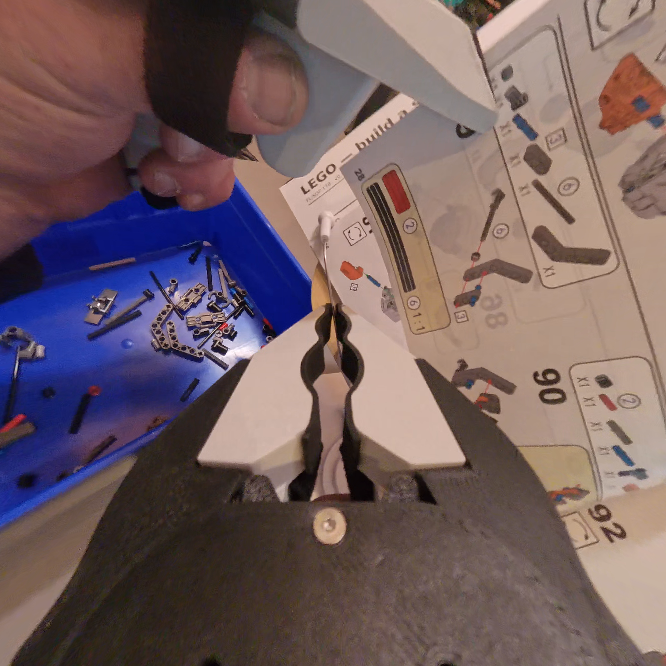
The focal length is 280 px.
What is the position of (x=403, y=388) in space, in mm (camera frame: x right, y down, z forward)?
(21, 17, 83)

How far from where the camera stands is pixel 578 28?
0.07 metres

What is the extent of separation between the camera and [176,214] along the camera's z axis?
28.2 cm

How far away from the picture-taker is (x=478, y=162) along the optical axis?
96mm

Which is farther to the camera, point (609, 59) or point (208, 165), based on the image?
point (208, 165)

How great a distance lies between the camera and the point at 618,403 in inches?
3.83

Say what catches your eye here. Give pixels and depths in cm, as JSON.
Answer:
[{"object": "blue bin", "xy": [252, 230], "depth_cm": 28.5}]

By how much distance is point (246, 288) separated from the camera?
33.6cm

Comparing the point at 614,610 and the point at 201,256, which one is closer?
the point at 614,610

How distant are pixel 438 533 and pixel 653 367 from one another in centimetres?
9.5

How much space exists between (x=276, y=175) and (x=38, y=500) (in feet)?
1.51

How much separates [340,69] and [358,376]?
0.09 metres

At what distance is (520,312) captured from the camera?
0.10 metres

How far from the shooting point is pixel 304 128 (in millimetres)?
93

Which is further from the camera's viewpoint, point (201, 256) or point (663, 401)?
point (201, 256)

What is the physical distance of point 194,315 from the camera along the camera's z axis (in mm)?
293

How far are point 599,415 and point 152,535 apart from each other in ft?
0.46

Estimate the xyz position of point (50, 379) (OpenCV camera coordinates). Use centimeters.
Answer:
(-23.3, 3.9, 23.1)
